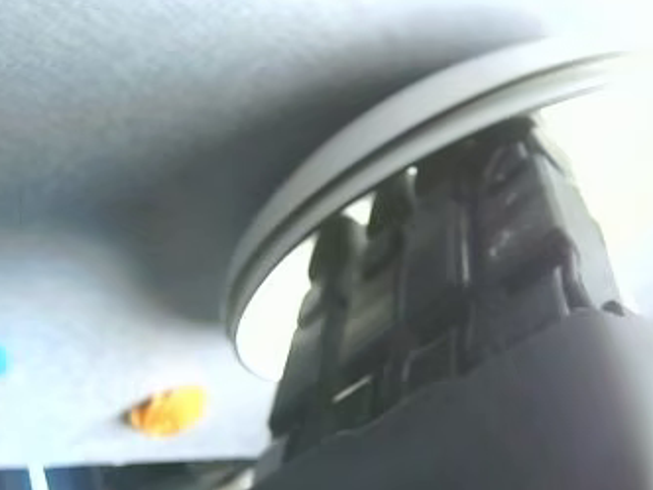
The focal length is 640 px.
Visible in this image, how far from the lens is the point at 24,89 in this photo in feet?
0.48

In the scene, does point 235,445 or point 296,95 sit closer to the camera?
point 296,95

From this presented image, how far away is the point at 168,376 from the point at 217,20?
0.693 feet

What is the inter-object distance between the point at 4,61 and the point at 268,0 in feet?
0.19

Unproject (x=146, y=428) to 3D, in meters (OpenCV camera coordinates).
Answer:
(-0.097, 0.098, 0.341)

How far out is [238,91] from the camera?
0.18 meters

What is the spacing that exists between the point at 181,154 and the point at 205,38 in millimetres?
39

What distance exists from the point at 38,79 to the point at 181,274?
10.6cm

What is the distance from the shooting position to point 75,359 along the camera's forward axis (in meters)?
0.26

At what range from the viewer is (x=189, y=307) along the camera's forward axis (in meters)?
0.27

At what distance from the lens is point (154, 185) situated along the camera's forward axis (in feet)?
0.63

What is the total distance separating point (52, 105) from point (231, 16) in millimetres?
46

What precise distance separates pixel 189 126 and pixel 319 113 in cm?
4.0

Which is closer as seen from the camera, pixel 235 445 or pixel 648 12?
pixel 648 12

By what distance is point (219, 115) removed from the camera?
18.0 centimetres

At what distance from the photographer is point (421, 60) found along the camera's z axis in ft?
0.64

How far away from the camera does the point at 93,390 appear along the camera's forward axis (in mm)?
298

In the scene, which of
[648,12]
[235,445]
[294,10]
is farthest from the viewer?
[235,445]

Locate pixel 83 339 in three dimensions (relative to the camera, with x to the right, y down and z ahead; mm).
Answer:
(-95, 37, 253)

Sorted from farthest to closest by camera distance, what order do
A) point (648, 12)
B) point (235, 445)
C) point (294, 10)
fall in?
point (235, 445) → point (648, 12) → point (294, 10)

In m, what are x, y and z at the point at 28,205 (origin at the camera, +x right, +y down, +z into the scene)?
(-0.080, -0.010, 0.178)

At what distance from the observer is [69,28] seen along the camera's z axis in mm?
140
